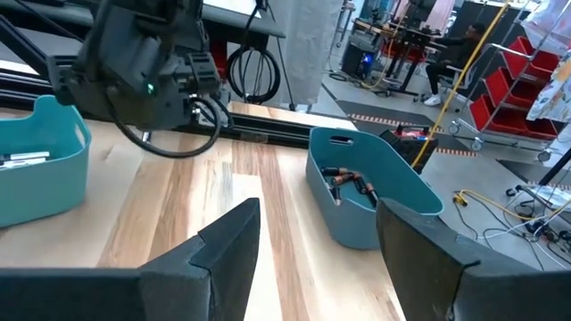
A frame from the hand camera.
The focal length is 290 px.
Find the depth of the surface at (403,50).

The surface at (403,50) sits about 4.038 m away.

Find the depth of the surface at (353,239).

The surface at (353,239) sits about 0.362 m away.

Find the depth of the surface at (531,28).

The surface at (531,28) sits about 3.002 m away.

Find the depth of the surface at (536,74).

The surface at (536,74) sits about 2.991 m away.

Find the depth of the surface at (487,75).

The surface at (487,75) sits about 3.405 m away.

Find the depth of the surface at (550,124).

The surface at (550,124) sits about 3.436 m away.

